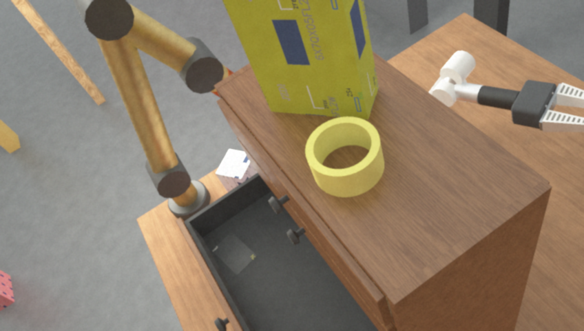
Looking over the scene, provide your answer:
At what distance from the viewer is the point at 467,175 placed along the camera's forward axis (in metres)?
0.610

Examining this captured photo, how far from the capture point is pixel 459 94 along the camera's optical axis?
40.55 inches

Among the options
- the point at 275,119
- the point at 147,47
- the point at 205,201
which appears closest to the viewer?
the point at 275,119

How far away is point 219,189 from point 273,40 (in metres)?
0.798

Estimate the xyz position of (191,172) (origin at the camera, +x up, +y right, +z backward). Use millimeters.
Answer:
(-32, -495, -2404)

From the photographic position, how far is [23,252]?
238.2cm

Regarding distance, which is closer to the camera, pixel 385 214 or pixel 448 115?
pixel 385 214

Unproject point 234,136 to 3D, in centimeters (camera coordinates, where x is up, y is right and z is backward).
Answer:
(14.4, -29.0, -246.8)

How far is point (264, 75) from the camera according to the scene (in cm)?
70.2

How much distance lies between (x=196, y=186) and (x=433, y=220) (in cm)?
88.9

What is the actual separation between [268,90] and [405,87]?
0.203 meters

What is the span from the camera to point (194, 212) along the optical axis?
1.318 metres

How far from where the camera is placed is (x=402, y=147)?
662mm

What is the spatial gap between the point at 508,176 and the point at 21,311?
2250 millimetres

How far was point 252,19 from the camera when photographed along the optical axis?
0.620 metres

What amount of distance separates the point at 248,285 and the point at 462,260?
0.478 metres

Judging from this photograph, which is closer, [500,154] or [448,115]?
[500,154]

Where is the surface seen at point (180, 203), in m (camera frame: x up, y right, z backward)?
(-0.101, -0.300, -1.314)

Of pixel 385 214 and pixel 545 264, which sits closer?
pixel 385 214

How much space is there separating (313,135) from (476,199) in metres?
0.218

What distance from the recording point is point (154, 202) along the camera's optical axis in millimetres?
2349

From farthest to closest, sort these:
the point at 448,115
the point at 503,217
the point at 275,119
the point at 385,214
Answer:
the point at 275,119 → the point at 448,115 → the point at 385,214 → the point at 503,217

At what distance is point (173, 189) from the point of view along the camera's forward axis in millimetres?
1241
